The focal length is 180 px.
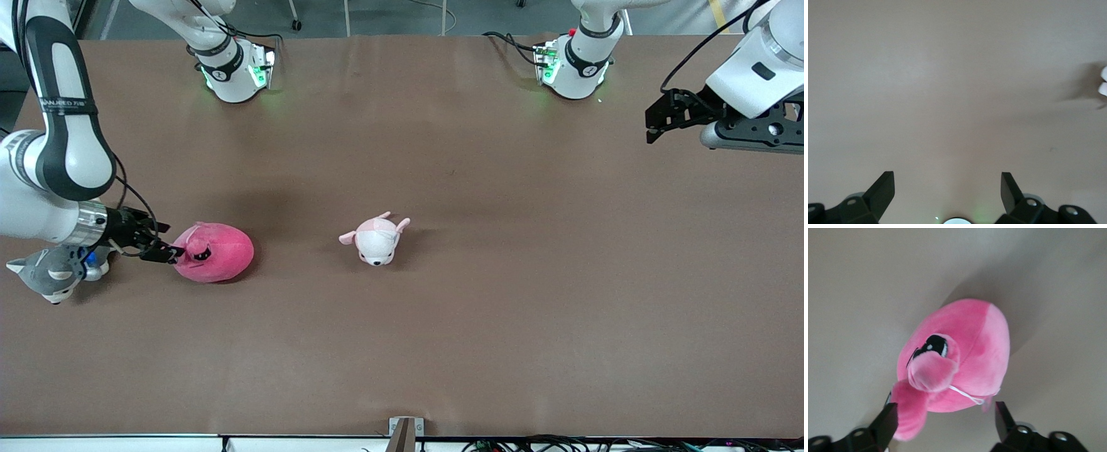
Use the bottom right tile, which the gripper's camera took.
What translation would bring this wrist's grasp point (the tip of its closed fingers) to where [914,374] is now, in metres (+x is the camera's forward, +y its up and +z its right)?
(0.008, 0.028, -0.031)

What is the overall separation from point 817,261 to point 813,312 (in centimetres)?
10.0

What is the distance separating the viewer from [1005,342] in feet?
0.76

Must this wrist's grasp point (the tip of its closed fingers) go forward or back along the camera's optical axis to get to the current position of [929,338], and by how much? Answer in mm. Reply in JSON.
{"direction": "forward", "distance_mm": 30}

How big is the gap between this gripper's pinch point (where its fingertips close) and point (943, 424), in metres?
0.31

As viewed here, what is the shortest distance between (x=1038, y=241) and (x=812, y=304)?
0.41 metres

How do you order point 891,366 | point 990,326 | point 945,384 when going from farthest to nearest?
point 891,366 → point 990,326 → point 945,384

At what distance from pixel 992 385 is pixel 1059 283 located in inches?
7.46

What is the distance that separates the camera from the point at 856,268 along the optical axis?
30.1 centimetres

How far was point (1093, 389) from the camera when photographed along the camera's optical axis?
344 mm

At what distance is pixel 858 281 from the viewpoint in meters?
0.31

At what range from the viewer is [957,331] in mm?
203

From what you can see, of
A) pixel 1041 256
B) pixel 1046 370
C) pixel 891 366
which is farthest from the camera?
pixel 891 366

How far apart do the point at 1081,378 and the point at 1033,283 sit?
0.21 m

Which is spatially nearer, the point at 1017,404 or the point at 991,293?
the point at 991,293

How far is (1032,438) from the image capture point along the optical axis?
100mm

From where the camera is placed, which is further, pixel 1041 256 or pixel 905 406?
pixel 1041 256

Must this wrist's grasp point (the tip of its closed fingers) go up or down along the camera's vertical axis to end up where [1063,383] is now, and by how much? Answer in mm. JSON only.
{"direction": "down", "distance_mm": 23}

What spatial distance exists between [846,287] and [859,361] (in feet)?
0.51

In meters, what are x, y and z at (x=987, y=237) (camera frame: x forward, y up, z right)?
(0.259, 0.150, 0.041)

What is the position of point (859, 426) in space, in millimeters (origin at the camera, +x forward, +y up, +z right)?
(477, -229, -264)

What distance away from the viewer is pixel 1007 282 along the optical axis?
281mm

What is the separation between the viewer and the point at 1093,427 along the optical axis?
38.4 cm

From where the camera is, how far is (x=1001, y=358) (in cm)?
22.2

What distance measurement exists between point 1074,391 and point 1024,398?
96 mm

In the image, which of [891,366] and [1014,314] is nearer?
[1014,314]

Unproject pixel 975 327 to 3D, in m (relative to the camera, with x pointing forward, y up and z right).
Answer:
(0.207, 0.016, 0.019)
